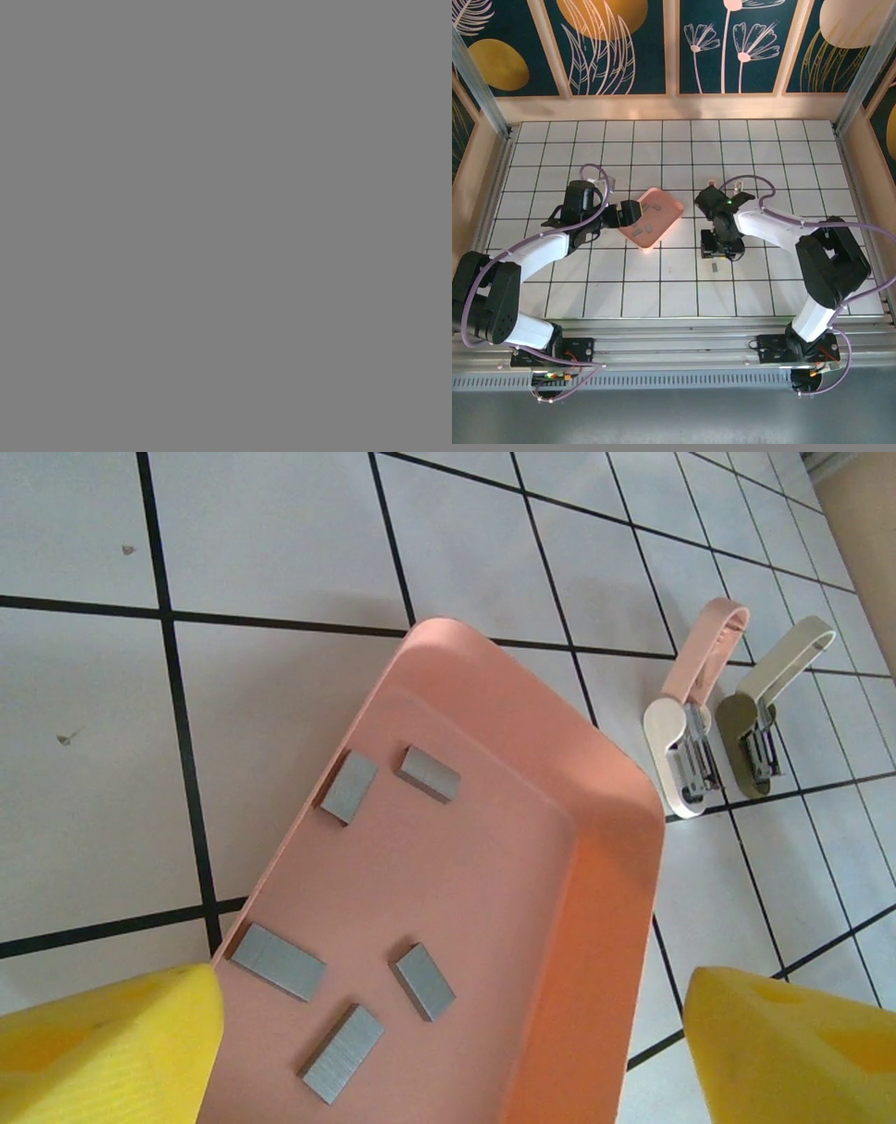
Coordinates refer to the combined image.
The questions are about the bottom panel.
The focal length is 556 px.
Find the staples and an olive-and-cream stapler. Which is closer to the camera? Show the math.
Staples: pixel (423, 980), depth: about 19.3 cm
Olive-and-cream stapler: pixel (757, 725), depth: about 34.5 cm
Depths: 19.3 < 34.5
Closer: staples
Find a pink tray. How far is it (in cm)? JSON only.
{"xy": [617, 873], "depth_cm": 23.0}
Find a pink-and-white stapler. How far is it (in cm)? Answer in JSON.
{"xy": [686, 739], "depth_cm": 29.9}
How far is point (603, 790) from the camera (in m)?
0.239
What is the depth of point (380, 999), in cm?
18.5
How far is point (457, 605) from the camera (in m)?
0.262
